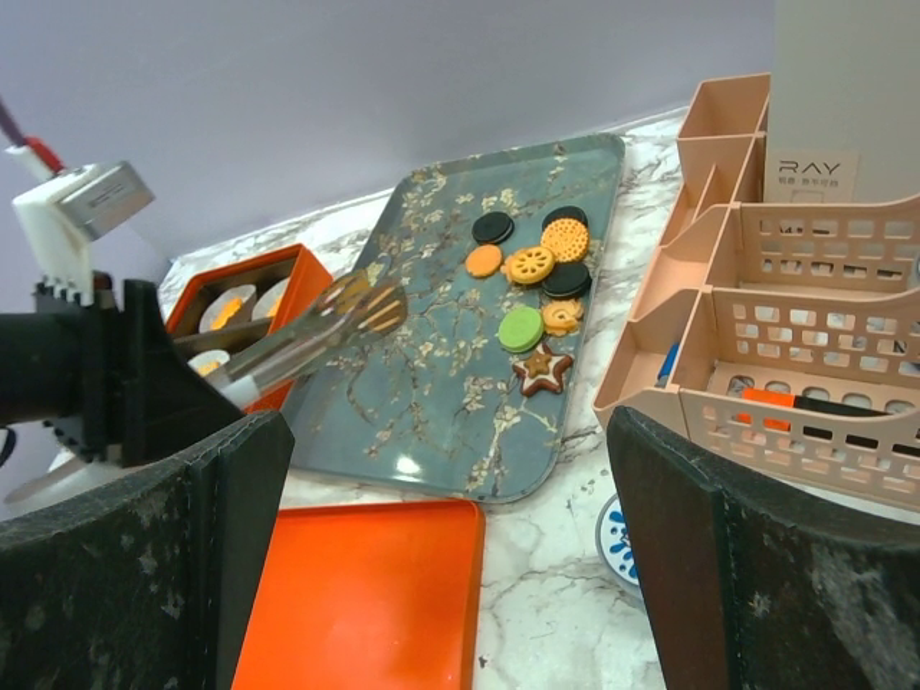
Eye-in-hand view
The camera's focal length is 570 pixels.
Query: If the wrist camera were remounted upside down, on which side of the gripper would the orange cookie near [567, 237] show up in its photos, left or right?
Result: left
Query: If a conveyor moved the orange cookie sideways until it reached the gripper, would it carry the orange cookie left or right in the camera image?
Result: left
